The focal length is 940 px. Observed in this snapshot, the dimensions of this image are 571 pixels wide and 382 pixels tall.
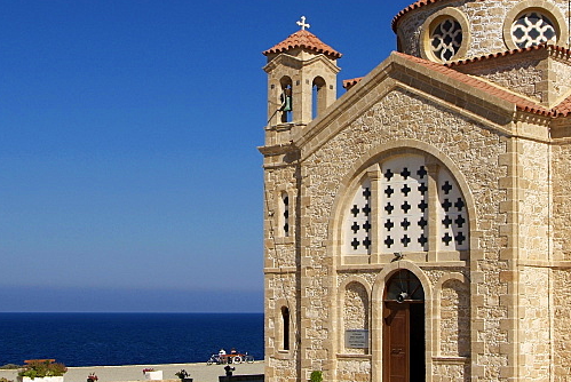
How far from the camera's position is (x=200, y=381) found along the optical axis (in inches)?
1306

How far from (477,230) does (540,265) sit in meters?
1.62

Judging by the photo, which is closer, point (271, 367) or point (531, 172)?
point (531, 172)

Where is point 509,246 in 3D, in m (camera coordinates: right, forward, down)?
(4.74, 19.53, 1.16)

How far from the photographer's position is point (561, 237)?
2057 cm

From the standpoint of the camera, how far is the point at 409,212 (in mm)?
21660

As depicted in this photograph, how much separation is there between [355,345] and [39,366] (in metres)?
14.0

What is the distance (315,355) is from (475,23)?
30.2 ft

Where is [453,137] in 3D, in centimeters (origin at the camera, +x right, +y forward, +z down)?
(375, 2080, -119)

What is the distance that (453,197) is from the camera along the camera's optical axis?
20.9 m

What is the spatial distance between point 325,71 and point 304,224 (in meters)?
4.25

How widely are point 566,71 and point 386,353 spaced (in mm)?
7943

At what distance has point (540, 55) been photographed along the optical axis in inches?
846

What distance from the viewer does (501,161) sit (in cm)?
1992

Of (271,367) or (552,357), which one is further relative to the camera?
(271,367)

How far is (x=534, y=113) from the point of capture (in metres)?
20.3

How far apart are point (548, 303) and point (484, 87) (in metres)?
5.08

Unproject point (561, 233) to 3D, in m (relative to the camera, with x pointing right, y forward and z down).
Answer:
(6.16, 20.59, 0.95)

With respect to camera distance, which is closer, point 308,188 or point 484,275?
point 484,275

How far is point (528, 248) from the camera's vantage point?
1992 cm

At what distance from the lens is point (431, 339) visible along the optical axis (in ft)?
67.6
